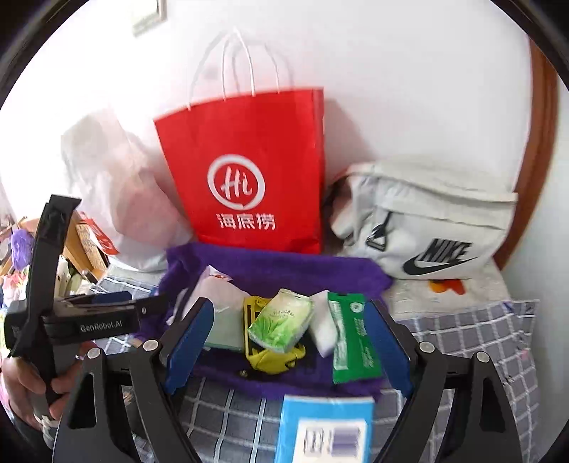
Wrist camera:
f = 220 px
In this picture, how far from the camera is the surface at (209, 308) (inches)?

Around 4.2 in.

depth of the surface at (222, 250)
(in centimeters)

It's roughly 37.3 cm from the lens.

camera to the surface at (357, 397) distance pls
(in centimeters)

Its depth is about 16.6 cm.

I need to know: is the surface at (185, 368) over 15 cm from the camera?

no

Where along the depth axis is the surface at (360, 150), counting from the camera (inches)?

Estimated at 13.6 in.

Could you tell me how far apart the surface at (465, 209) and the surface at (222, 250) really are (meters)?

Looks like 0.408 m.

